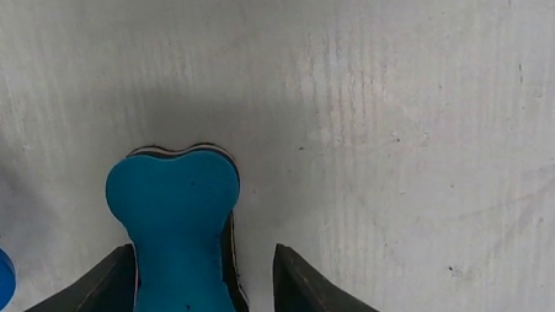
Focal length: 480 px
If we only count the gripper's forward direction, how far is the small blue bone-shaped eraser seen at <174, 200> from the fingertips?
about 0.4in
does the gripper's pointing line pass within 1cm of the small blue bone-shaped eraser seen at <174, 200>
no
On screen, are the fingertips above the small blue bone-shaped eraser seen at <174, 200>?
no
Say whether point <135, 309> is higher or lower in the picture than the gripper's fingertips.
lower
